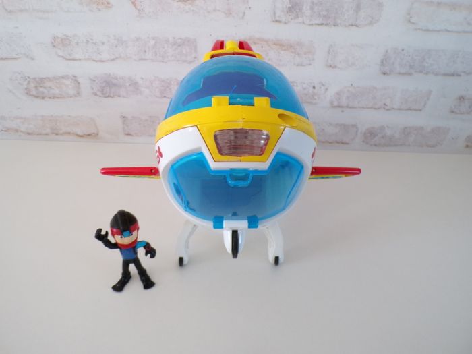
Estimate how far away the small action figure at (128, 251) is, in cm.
29.2
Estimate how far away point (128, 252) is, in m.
0.28
